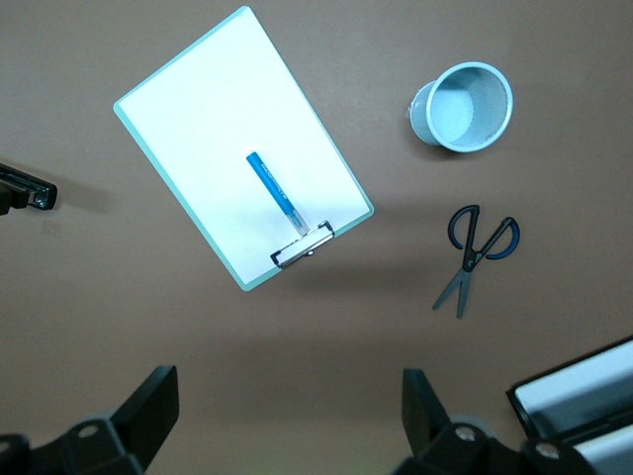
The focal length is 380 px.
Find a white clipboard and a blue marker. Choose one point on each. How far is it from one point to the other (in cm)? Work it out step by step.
White clipboard: at (208, 109), depth: about 50.1 cm
Blue marker: at (271, 192), depth: about 51.1 cm
Difference in the image plane: about 13.6 cm
Depth difference = 51.1 - 50.1 = 1.0 cm
Distance = sqrt(difference in the image plane^2 + depth difference^2) = sqrt(13.6^2 + 1.0^2) = 13.6 cm
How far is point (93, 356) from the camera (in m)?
0.594
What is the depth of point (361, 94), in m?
0.491
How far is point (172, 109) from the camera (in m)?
0.503
